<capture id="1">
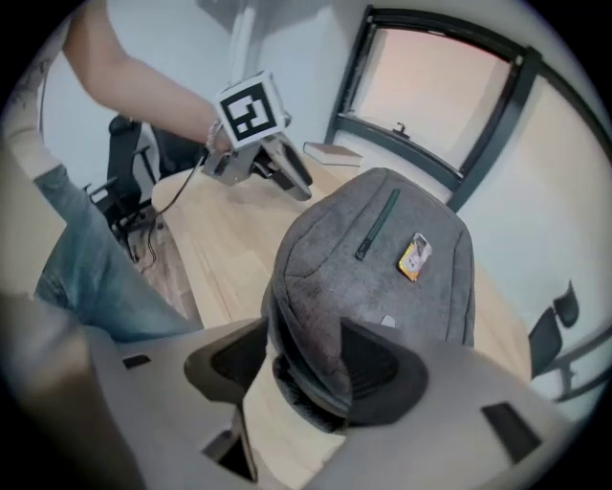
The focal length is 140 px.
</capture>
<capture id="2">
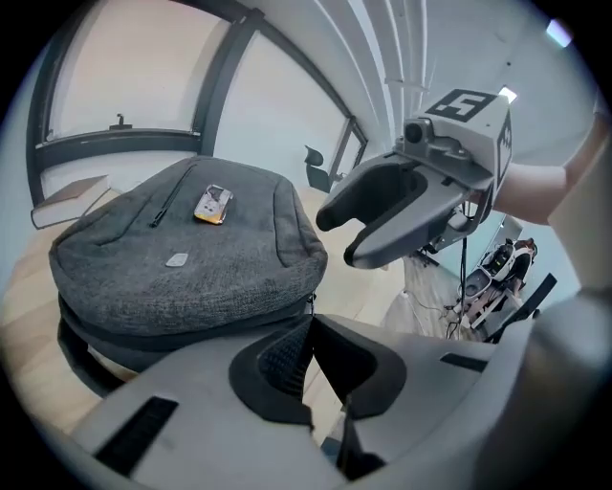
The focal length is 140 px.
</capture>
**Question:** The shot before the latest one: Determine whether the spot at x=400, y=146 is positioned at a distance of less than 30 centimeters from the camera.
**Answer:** no

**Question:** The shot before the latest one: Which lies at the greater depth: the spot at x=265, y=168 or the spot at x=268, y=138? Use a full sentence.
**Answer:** As for the spot at x=265, y=168 and the spot at x=268, y=138, the farther away is the spot at x=265, y=168.

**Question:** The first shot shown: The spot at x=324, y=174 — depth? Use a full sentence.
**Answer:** The range from the camera to the spot at x=324, y=174 is 42.9 centimeters.

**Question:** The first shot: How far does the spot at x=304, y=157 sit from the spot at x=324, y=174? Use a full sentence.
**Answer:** The 3D distance between the spot at x=324, y=174 and the spot at x=304, y=157 comes to 15.6 centimeters.

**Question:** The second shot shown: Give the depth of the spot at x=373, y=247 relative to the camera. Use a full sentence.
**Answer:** The spot at x=373, y=247 has a depth from the camera of 7.8 centimeters.

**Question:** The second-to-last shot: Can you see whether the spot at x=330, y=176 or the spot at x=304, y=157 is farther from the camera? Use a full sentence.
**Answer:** Of the spot at x=330, y=176 and the spot at x=304, y=157, the more remote from the camera is the spot at x=304, y=157.

